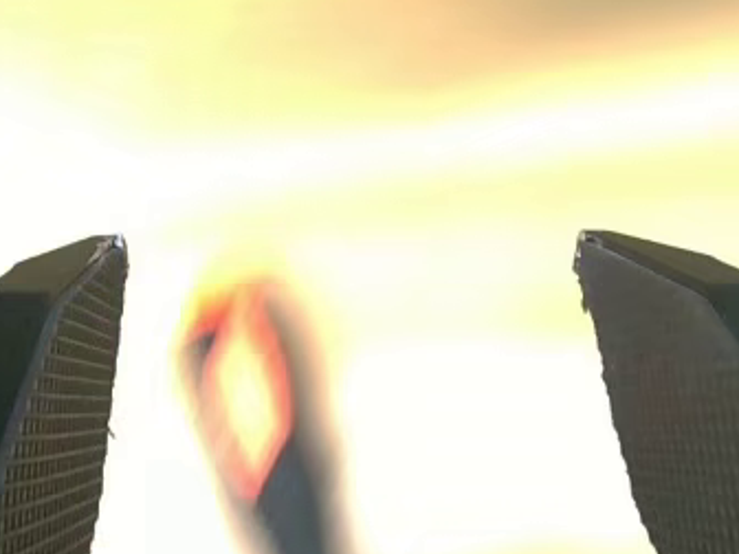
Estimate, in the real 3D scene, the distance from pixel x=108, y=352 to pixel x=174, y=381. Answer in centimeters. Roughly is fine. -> Approx. 11 cm
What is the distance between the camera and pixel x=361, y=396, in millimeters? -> Approx. 204 mm
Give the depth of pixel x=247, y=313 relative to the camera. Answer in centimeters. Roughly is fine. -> Approx. 21 cm
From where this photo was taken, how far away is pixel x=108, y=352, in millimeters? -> Approx. 95 mm
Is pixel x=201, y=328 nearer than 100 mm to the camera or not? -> No
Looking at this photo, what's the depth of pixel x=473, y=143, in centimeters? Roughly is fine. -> Approx. 23 cm
